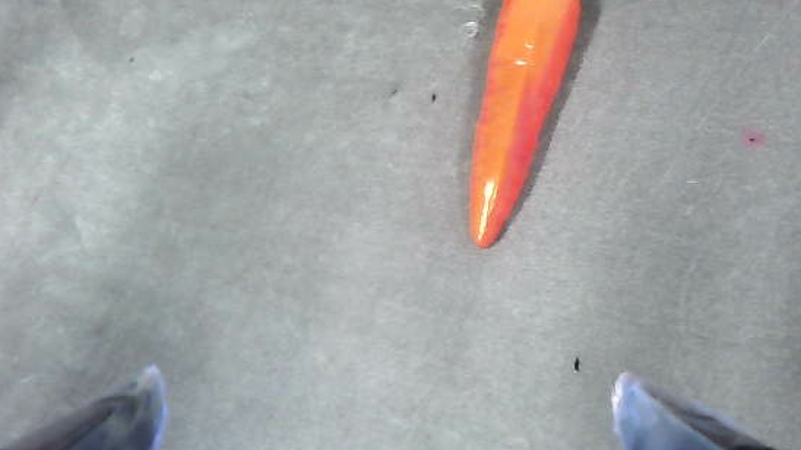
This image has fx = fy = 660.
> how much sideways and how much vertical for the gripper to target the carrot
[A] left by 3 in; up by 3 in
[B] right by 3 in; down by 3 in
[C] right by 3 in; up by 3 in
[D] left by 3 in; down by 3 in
C
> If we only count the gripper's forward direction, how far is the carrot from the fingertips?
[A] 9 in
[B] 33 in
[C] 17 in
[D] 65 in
A
